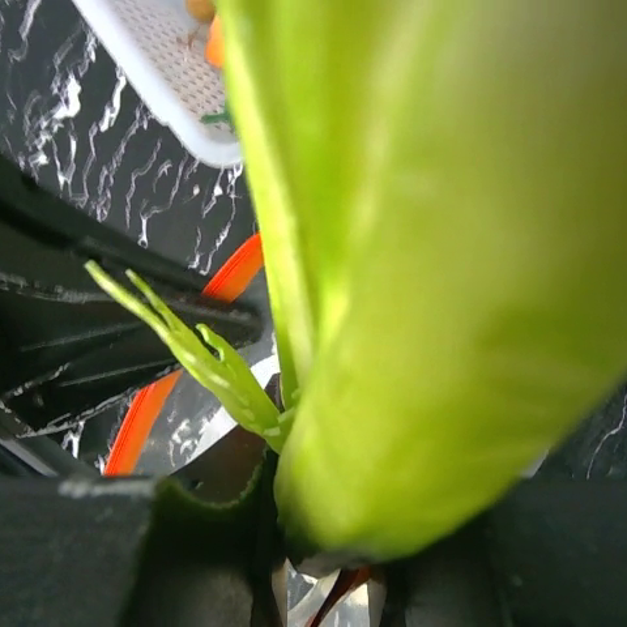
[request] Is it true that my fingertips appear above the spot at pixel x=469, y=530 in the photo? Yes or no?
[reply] Yes.
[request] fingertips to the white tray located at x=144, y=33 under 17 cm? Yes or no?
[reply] No.
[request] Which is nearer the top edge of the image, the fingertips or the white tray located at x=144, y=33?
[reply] The white tray located at x=144, y=33.
